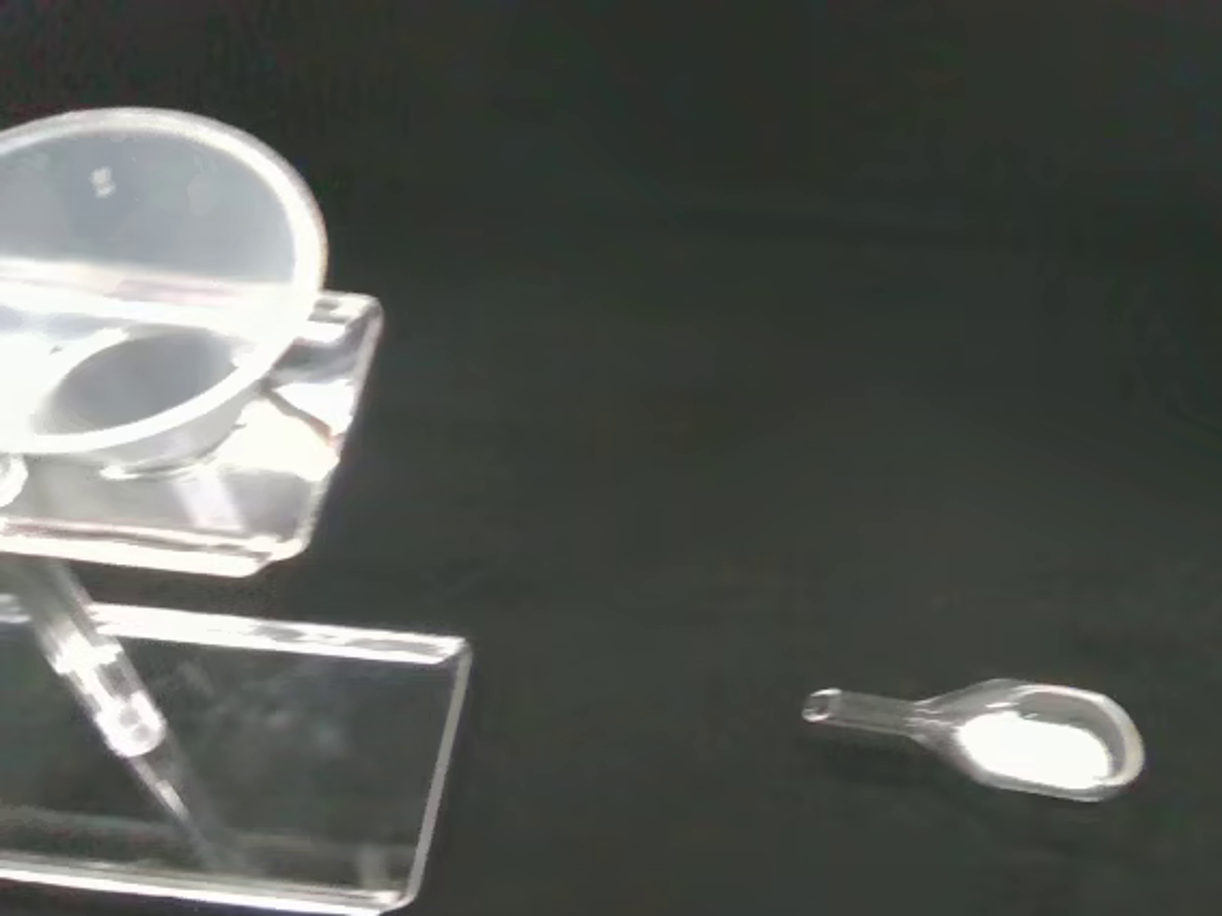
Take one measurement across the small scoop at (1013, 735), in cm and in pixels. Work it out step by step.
Real size ≈ 11.0 cm
Edge pixels: (805, 705), (1144, 754)
Size in the image = √((1144 − 805)² + (754 − 705)²) = 343 px
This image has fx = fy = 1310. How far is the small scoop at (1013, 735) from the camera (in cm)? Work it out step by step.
Depth = focal length × real size / size in the image = 1310 × 11.0 / 343 = 42.0 cm
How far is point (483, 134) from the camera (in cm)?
62.7
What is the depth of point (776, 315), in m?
0.56
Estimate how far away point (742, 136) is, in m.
0.63
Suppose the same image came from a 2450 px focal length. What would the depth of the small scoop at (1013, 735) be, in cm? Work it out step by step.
Depth = focal length × real size / size in the image = 2450 × 11.0 / 343 = 78.6 cm
